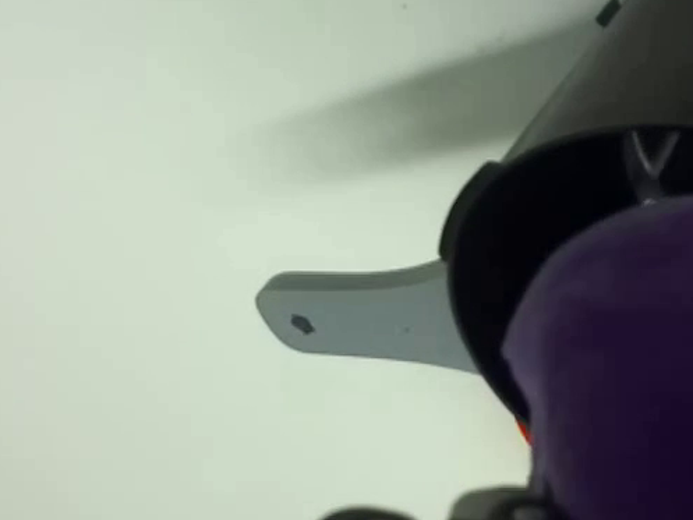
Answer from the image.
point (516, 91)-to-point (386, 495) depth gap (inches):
5.5
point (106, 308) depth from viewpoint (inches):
17.2
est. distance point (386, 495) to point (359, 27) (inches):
8.1
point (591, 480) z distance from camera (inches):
4.9
